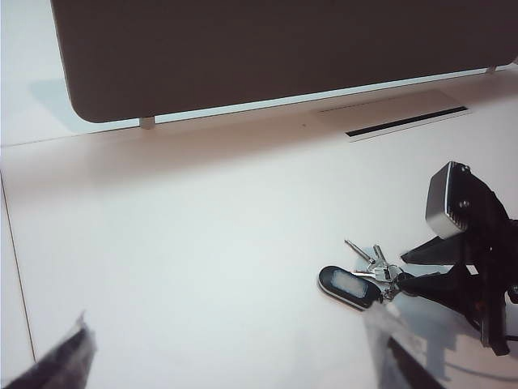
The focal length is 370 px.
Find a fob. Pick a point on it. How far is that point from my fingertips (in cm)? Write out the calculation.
Where the fingertips would meet: at (229, 342), depth ≈ 9.5 cm
Fob: at (350, 288), depth ≈ 38.7 cm
Ahead = object depth - fingertip depth = 38.7 - 9.5 = 29.2 cm
Right of the fingertips ≈ 9.8 cm
Down from the fingertips ≈ 5.9 cm
Distance = √(ahead² + right² + down²) = √(29.2² + 9.8² + 5.9²) = 31.4 cm
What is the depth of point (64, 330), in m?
0.32
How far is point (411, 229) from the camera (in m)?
0.49
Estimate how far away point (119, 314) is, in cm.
34.1
